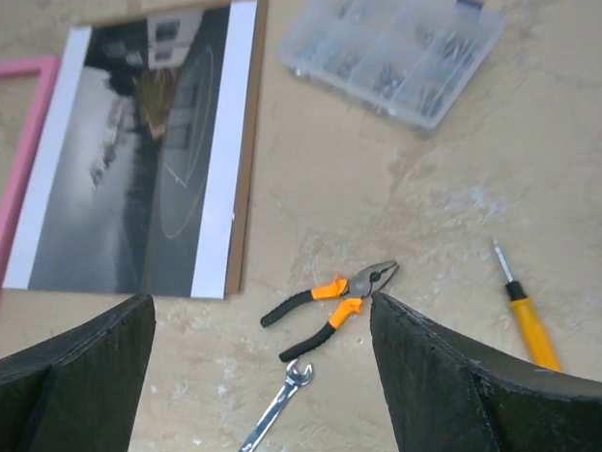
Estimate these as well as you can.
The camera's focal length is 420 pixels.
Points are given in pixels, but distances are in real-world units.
| distance between the point at (209, 175) and the point at (264, 177) | 66 mm. |
| z offset the point at (209, 175) from the point at (444, 406) | 396 mm. |
| distance camera to the point at (151, 290) | 453 mm. |
